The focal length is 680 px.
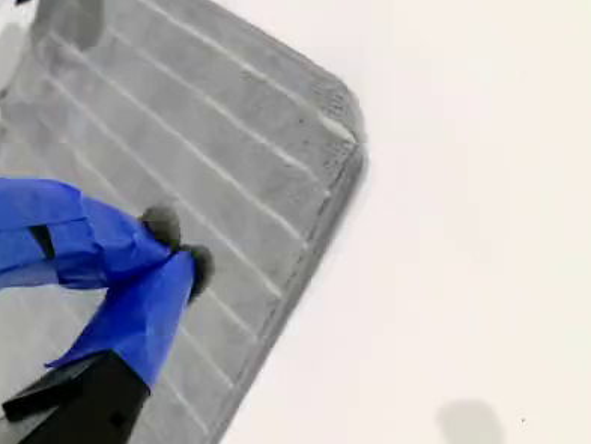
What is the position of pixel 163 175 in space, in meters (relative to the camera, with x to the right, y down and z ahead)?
(-0.072, -0.025, 0.363)

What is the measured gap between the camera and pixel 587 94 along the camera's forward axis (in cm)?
23.4

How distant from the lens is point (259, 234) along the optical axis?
0.312 meters

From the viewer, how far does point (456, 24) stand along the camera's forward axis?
0.268m

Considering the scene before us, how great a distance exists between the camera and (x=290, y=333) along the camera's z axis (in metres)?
0.296

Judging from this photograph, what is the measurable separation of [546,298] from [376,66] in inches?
4.56

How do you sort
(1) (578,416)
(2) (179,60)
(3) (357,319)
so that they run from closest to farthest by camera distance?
(1) (578,416)
(3) (357,319)
(2) (179,60)

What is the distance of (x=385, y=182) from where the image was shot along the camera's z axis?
27.7 cm

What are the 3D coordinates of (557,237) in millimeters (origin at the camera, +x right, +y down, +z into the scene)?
(85, 5, 233)

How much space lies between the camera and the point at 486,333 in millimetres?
243

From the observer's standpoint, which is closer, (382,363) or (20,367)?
(382,363)

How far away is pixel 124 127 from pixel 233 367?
0.164 meters

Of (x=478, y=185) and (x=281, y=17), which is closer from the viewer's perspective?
(x=478, y=185)

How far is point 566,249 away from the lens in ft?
0.758

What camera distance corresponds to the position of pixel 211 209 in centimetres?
33.5

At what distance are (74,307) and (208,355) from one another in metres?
0.119

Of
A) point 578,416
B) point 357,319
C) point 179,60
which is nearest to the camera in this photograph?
point 578,416

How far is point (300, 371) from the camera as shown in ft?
0.952

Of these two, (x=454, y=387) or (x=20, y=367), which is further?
(x=20, y=367)

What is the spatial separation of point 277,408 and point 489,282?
0.352 feet

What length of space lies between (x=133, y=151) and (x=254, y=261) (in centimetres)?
11.8

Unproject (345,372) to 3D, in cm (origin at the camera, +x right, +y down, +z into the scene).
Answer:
(1.9, 6.0, 27.6)

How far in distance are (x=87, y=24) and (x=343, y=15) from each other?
21.3 centimetres
